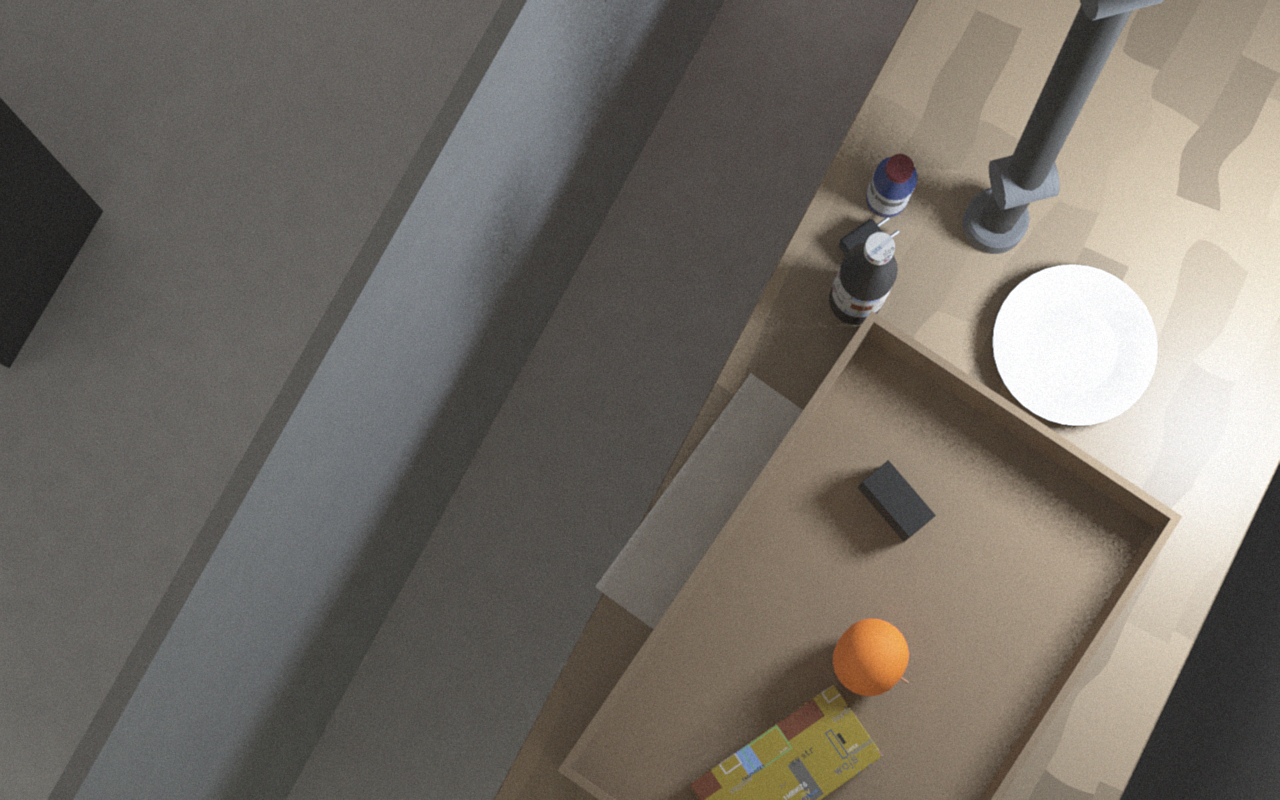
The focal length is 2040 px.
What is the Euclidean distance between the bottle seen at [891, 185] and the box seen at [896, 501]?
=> approximately 0.35 m
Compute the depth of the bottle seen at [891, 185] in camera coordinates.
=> approximately 2.23 m
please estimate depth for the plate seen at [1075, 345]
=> approximately 2.30 m
